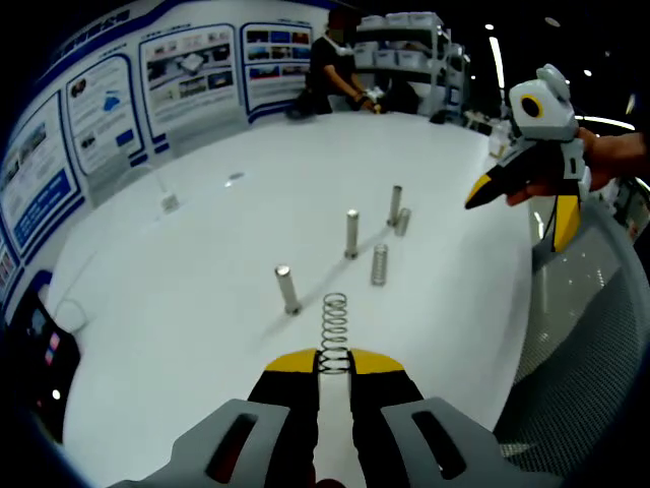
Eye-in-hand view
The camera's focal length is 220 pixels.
So how far away from us is the spot at column 182, row 368 in this picture?
A) 98 mm B) 147 mm
=> B)
How far is the spot at column 370, row 212 from where the picture was taken?
A) 203 mm B) 318 mm C) 83 mm D) 130 mm
=> B)
Which one's further back, the spot at column 425, row 390 or the spot at column 462, row 199?
A) the spot at column 425, row 390 B) the spot at column 462, row 199
=> B)
Which is farther away in this picture, the spot at column 184, row 130 or the spot at column 318, row 278?
A) the spot at column 184, row 130 B) the spot at column 318, row 278
=> A)
What's the camera's distance to the spot at column 421, row 330?
A) 176 mm B) 109 mm
=> A)
